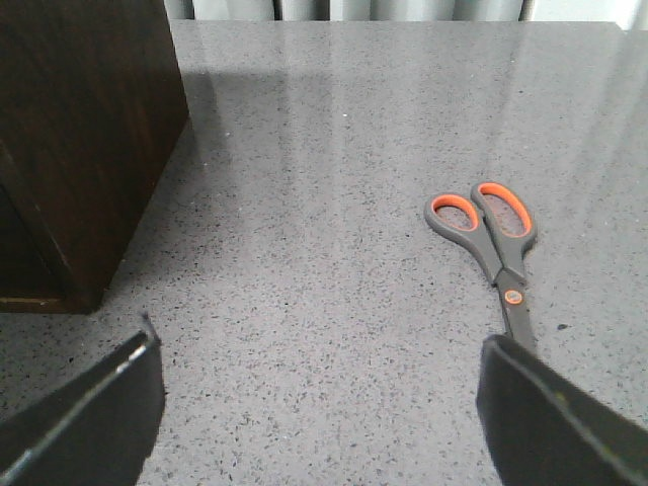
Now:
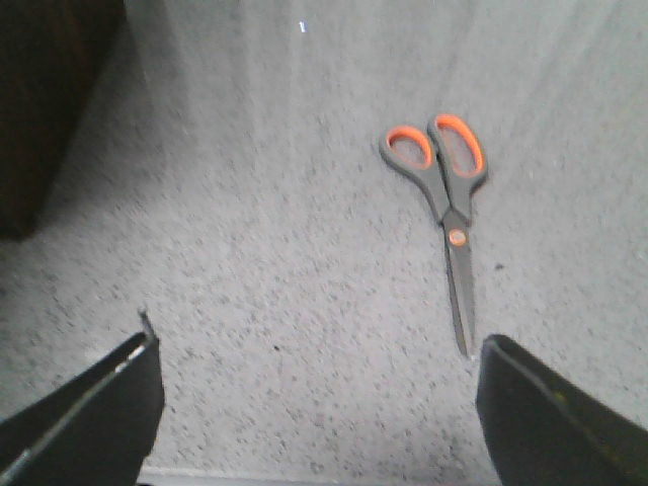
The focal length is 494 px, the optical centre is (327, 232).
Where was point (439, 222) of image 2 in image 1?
[493, 283]
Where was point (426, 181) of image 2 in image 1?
[475, 243]
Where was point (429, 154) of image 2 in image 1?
[475, 218]
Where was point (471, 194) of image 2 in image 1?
[523, 256]
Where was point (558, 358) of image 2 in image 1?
[639, 422]
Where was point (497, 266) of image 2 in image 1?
[560, 326]
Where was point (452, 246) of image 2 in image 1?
[508, 305]
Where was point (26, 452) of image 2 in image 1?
on the gripper
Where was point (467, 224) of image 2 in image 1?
[522, 284]
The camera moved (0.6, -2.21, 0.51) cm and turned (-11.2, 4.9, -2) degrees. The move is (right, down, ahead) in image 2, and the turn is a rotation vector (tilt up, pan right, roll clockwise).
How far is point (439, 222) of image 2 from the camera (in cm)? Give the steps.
Same point in image 1: (493, 283)
Lens distortion: small
Corrected for the turn = (493, 283) rotated by (11.2, -4.9, 2) degrees = (447, 191)
Disparity in y = 191 - 222 = -31 px
Pixels from centre = 191 - 232 = -41 px
Depth = (focal length * move down - pixels from centre * move ahead) / disparity = (494 * (-2.21) - (-41) * 0.51) / (-31) = (-1091.74 - (-20.91)) / (-31) = -1070.83 / (-31) = 34.5 cm
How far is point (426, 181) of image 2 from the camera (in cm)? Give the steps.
Same point in image 1: (475, 243)
Lens distortion: small
Corrected for the turn = (475, 243) rotated by (11.2, -4.9, 2) degrees = (433, 151)
Disparity in y = 151 - 181 = -30 px
Pixels from centre = 151 - 232 = -81 px
Depth = (focal length * move down - pixels from centre * move ahead) / disparity = (494 * (-2.21) - (-81) * 0.51) / (-30) = (-1091.74 - (-41.31)) / (-30) = -1050.43 / (-30) = 35.0 cm
